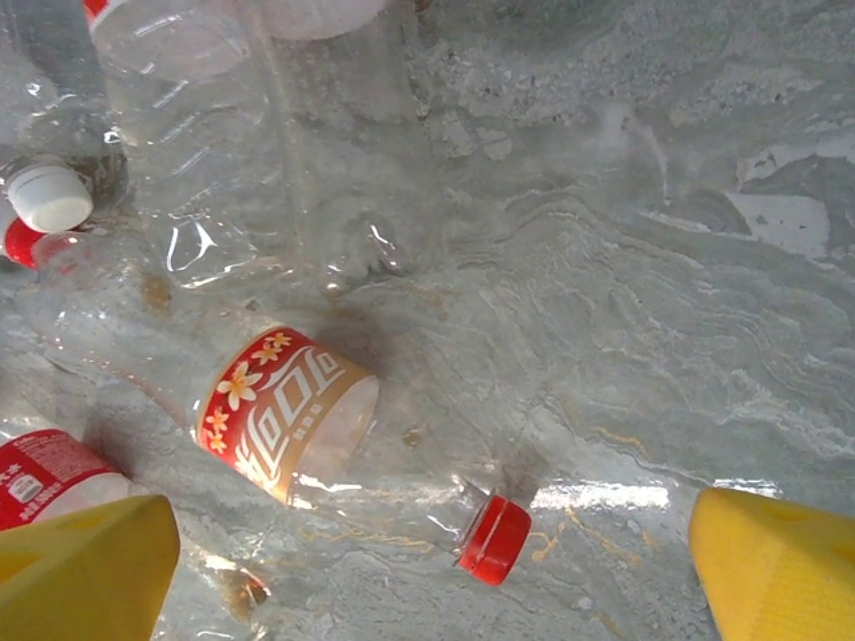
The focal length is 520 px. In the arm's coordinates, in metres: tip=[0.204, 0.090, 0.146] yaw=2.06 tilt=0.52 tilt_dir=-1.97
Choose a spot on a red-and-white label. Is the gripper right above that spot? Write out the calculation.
Red-and-white label: at (43, 464)
Spot straight below the gripper: (541, 390)
Offset right in the picture ≈ -0.241 m
Offset up in the picture ≈ -0.040 m
Picture right, in the arm's axes = (cos(yaw), sin(yaw)) = (cos(2.06), sin(2.06)) = (-0.470, 0.883)
Picture up, in the arm's axes = (-sin(yaw), cos(yaw)) = (-0.883, -0.470)
Move = offset right × picture right + offset up × picture up = -0.241 × (-0.470, 0.883) + (-0.040) × (-0.883, -0.470) = (0.149, -0.194) m
New position = tip + move = (0.204, 0.090) + (0.149, -0.194) = (0.353, -0.104) m
Distance to move = √(0.149² + (-0.194)²) = 0.245 m
Lined up (within 0.02 m)? 0.245 ≥ 0.02, so no
